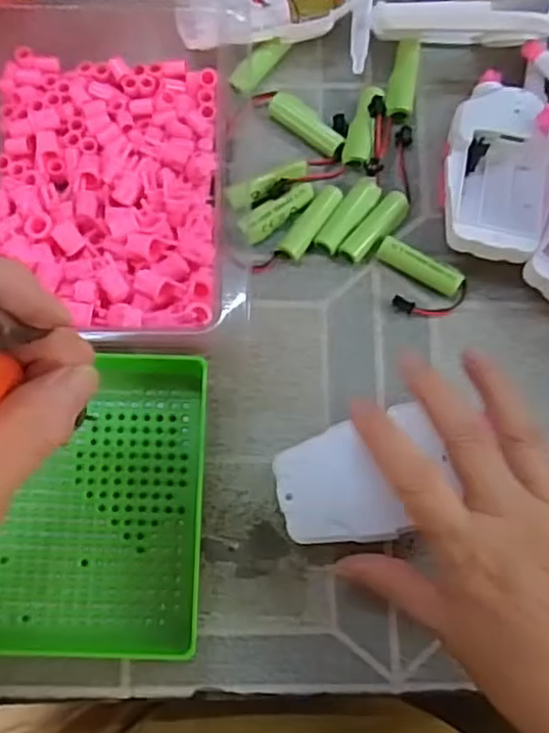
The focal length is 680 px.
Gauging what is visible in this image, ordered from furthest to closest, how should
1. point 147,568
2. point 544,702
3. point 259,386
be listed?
point 259,386, point 147,568, point 544,702

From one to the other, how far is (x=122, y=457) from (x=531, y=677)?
0.219 meters

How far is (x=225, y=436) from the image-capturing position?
380 millimetres

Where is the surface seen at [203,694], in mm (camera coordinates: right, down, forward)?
(-37, 171, 347)

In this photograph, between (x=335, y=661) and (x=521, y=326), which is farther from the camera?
(x=521, y=326)

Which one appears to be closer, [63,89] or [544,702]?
[544,702]

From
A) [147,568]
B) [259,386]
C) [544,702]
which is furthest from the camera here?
[259,386]

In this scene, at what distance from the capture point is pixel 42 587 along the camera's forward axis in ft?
1.118

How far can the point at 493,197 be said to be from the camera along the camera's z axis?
15.76 inches

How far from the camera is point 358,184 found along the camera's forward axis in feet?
1.349

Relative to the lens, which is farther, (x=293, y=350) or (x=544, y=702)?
(x=293, y=350)

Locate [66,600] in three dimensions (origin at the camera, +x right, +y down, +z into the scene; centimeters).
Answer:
(-10.6, 12.0, 34.1)

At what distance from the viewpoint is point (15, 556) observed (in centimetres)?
34.4

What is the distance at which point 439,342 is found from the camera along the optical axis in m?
0.395

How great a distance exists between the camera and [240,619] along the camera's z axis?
354 millimetres

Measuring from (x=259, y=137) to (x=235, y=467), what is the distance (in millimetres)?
203

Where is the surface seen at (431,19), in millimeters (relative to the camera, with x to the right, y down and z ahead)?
(89, -197, 394)

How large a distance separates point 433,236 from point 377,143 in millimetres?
66

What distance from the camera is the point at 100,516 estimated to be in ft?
1.155

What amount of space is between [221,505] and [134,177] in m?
0.190

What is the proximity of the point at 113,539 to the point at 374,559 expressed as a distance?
0.135 m

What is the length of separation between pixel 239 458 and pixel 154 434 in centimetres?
4.9

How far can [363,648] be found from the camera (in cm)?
35.0
